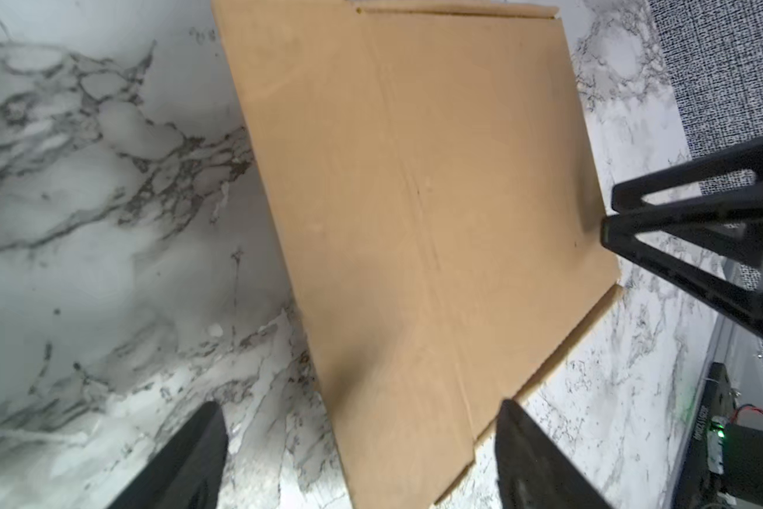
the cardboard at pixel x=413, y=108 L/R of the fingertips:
right
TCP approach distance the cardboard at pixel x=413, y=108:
6.9 centimeters
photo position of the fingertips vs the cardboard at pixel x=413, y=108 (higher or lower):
lower
